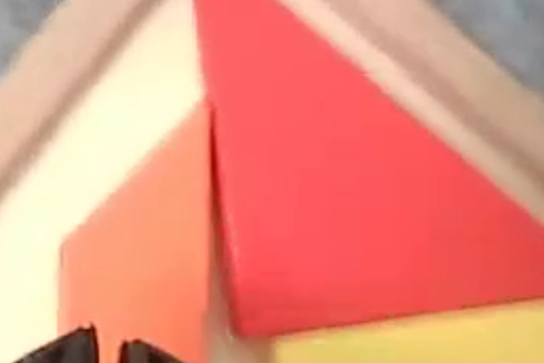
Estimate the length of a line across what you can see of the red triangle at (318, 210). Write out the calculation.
Physical span: about 4.7 cm
Opposite edges: (232, 312), (404, 110)
Span in pixels = sqrt((404 - 232)^2 + (312 - 110)^2) = 265 px
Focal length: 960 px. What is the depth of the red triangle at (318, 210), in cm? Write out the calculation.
Depth = focal length * physical span / span in pixels = 960 * 4.7 / 265 = 17.0 cm
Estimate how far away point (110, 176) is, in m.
0.168
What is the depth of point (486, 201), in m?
0.169
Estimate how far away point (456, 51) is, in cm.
16.9
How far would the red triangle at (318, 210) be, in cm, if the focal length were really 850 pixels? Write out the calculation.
Depth = focal length * physical span / span in pixels = 850 * 4.7 / 265 = 15.1 cm
